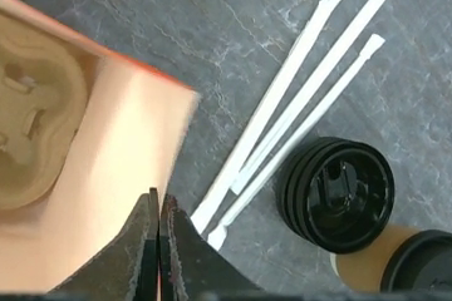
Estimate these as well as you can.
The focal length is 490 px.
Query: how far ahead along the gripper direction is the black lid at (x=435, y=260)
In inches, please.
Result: 3.1in.
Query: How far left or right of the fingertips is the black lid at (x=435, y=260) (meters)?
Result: Around 0.196m to the right.
